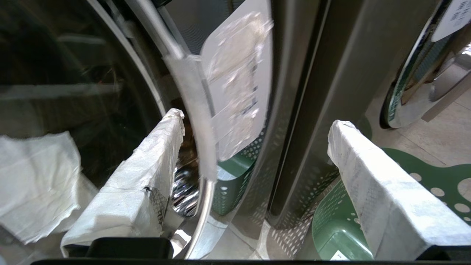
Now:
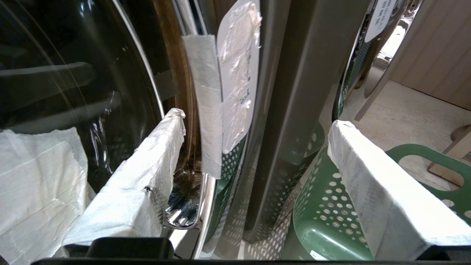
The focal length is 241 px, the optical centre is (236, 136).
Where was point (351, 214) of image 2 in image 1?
hidden
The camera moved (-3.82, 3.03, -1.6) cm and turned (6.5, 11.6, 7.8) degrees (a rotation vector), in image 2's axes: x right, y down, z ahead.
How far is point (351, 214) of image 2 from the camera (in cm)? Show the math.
Match in image 1: hidden, so can't triangulate
Estimated depth ≈ 56.2 cm
